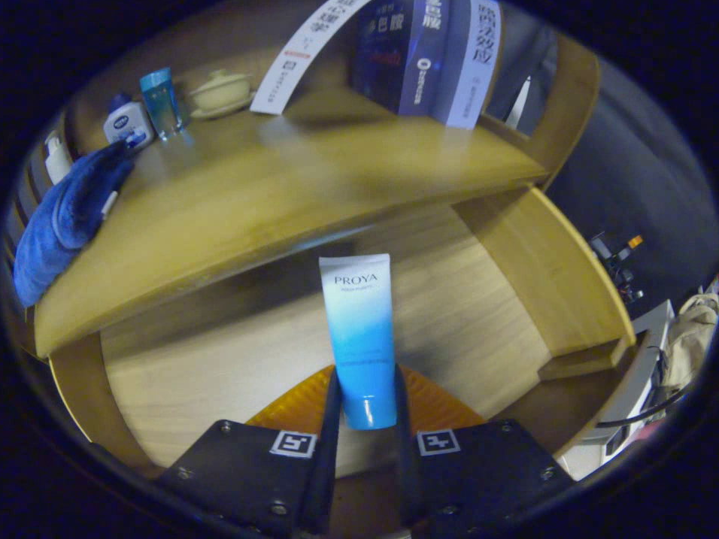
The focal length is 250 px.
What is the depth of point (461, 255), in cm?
24.0
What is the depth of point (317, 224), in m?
0.109
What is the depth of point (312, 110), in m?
0.180
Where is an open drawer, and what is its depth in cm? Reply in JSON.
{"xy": [198, 358], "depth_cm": 17.9}
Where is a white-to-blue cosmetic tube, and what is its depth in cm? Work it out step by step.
Pixel: (359, 328)
Endpoints: (331, 344), (393, 340)
Size in the image = √((393 - 331)² + (344 - 340)²) = 62 px
True size ≈ 3.8 cm
Depth = focal length × true size / size in the image = 250 × 3.8 / 62 = 15.3 cm
